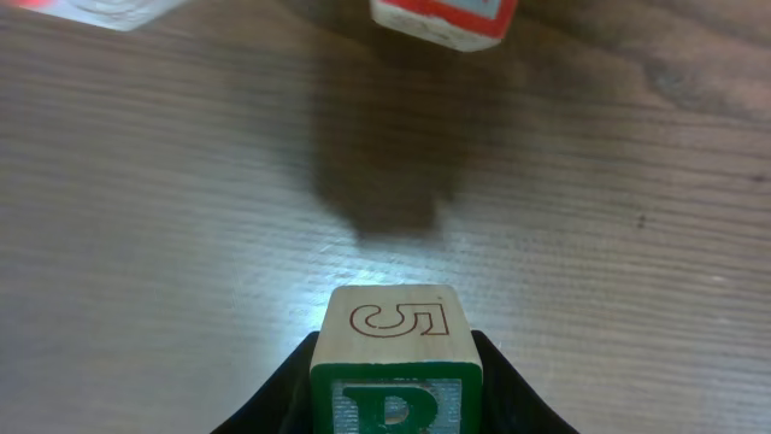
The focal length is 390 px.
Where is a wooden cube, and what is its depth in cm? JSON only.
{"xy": [394, 363], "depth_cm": 6.7}
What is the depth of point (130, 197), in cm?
12.0
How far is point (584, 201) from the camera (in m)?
0.124
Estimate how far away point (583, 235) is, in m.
0.128
